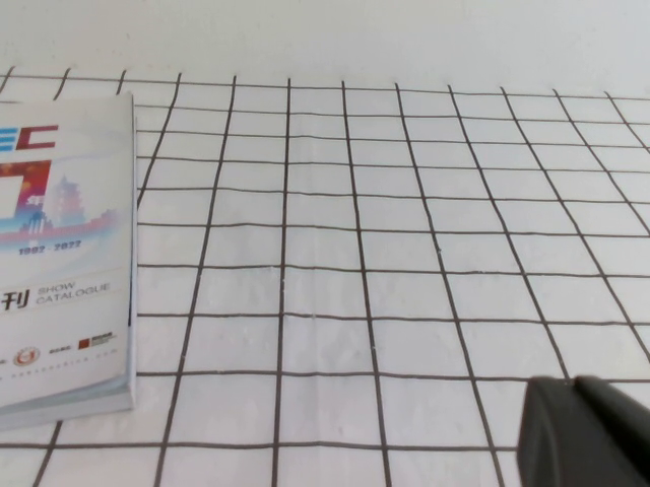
**Find the real distance, not the image one, between point (215, 51) and point (366, 56).**
around 140 millimeters

**Find the real distance, not the image one, between point (282, 265) and point (57, 365).**
around 142 millimeters

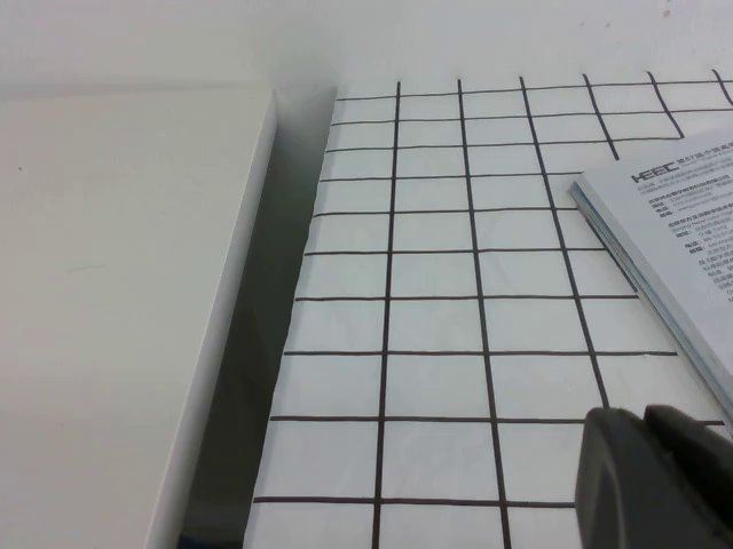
**Find the real distance, not the image one, between point (236, 238) and point (244, 201).**
around 44 millimeters

**Find the real distance, not the image one, between point (656, 161) and point (96, 132).**
around 428 millimeters

